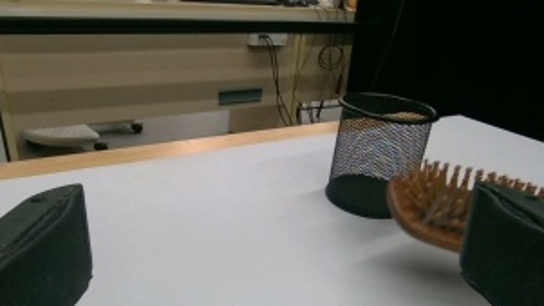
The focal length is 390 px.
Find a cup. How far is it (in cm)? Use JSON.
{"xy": [385, 122], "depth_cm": 32.6}
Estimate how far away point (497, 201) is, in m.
0.082
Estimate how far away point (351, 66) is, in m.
1.572
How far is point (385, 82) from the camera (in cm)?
152.5
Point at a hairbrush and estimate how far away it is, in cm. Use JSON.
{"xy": [429, 194], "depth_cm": 27.4}
